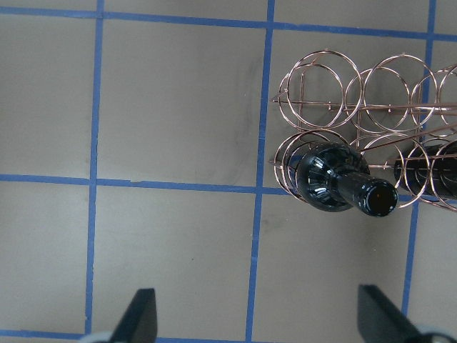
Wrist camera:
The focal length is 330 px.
(1) Depth to the bottle located at column 330, row 173, please. In m, please. Number only.
Solution: 0.308
(2) Gripper needs to face the bottle located at column 330, row 173. What's the shift across and up/down, in m? Number only. Positive means left and down.
Solution: (-0.080, -0.042)
